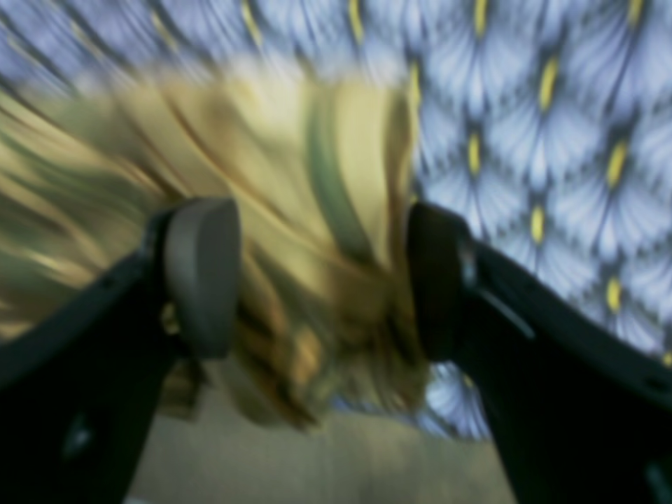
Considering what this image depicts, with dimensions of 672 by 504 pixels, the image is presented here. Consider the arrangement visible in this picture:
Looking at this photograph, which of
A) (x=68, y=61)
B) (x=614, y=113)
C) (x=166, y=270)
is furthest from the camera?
(x=68, y=61)

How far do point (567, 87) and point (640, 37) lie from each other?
0.063 ft

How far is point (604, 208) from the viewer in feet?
0.389

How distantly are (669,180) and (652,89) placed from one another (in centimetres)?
2.6

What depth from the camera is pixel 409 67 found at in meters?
0.123

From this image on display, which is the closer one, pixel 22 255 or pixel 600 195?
pixel 600 195

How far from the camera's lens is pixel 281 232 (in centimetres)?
12.7

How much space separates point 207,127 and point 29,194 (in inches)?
3.53

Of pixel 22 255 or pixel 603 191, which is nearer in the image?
pixel 603 191

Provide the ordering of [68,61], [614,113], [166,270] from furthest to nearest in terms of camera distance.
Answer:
[68,61] > [614,113] > [166,270]

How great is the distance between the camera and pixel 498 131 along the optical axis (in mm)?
121

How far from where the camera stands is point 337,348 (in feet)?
0.454

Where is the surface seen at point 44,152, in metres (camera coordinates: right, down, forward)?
(-0.113, -0.039, 0.144)

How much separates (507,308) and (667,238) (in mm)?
80

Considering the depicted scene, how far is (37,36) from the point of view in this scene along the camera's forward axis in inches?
6.02

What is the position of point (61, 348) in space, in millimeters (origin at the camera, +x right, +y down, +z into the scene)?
(-44, 16, 60)

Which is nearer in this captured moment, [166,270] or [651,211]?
[166,270]

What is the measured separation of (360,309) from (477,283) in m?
0.055

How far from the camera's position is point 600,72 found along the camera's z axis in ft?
0.355

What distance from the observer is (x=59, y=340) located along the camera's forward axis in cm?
6.1

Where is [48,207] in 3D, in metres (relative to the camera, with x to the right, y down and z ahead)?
(-0.120, -0.019, 0.154)

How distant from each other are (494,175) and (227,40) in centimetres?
10.5

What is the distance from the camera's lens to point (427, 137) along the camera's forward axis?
0.129 meters
